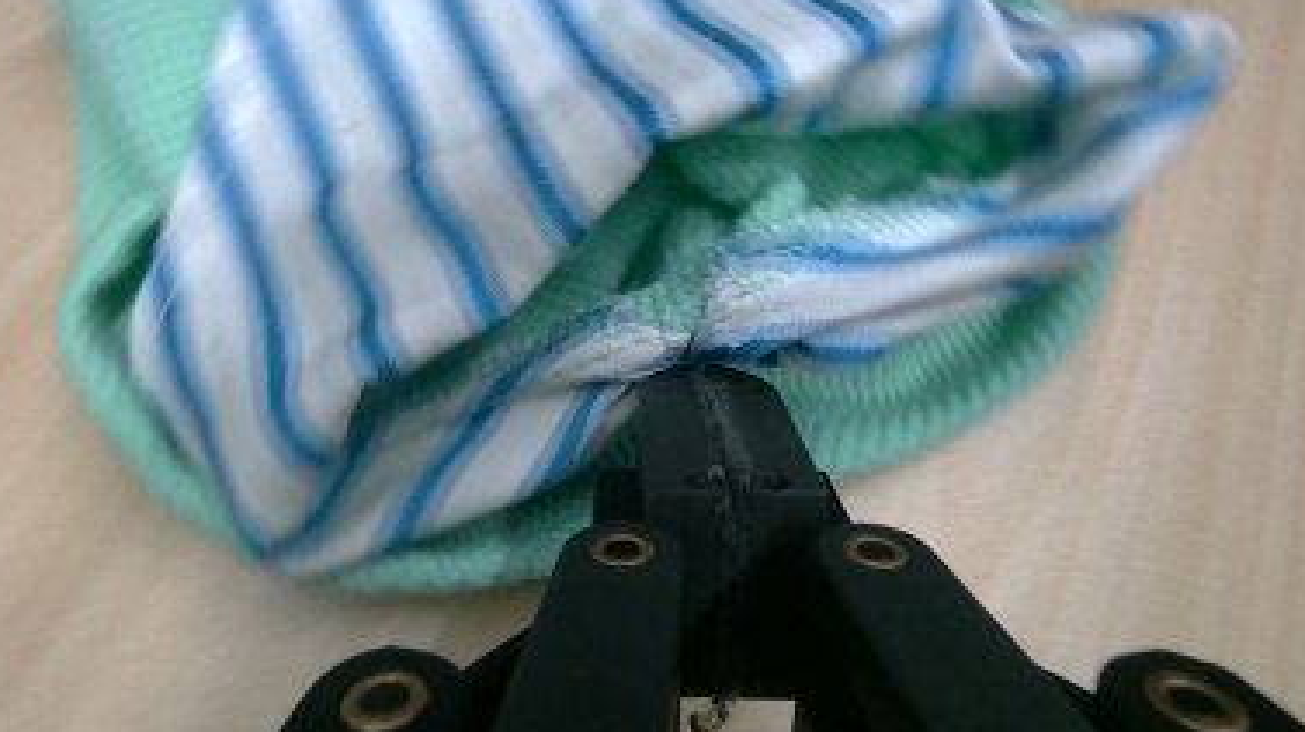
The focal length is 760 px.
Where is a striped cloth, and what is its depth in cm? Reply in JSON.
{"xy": [452, 105], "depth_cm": 9.8}
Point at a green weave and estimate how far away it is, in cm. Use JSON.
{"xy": [140, 12], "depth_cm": 12.3}
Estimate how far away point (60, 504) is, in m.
0.111
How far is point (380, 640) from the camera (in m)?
0.095
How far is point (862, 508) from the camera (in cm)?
10.3
